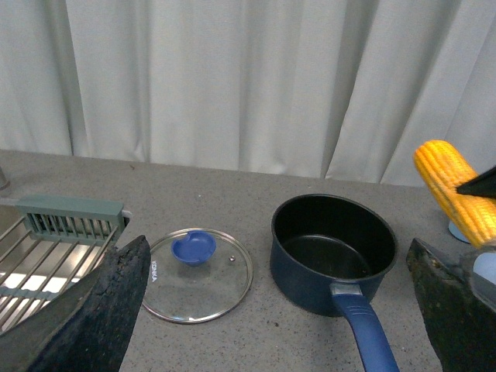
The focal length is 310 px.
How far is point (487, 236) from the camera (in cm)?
27.3
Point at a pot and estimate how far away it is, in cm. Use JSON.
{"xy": [335, 249], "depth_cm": 50.3}
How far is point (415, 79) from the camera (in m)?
0.581
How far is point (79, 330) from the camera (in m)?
0.065
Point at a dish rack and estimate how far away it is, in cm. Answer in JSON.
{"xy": [60, 235], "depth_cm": 59.1}
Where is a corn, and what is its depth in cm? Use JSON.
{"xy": [442, 166], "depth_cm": 32.6}
